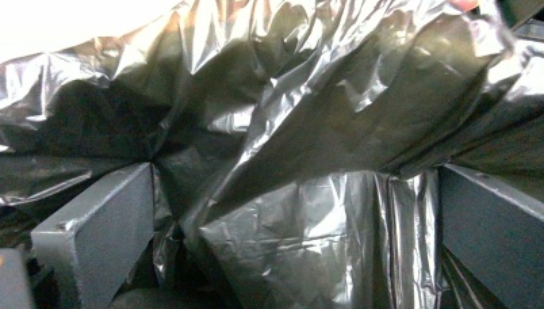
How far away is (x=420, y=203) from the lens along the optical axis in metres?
0.09

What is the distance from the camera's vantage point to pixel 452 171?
85 millimetres

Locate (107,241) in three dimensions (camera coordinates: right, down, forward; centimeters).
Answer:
(-4.0, 2.1, 6.9)

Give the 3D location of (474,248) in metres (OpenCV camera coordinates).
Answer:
(0.056, 0.026, 0.082)

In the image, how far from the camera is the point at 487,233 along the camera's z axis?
76 mm

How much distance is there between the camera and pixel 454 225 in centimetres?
8.7

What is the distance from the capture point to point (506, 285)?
7.3 centimetres

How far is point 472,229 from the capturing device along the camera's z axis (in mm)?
81

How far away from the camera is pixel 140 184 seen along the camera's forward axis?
0.08 meters

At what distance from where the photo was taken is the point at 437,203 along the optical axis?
91 mm

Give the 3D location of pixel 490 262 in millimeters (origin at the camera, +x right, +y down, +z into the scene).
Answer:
(56, 28, 77)

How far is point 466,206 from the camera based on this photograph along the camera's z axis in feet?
0.27
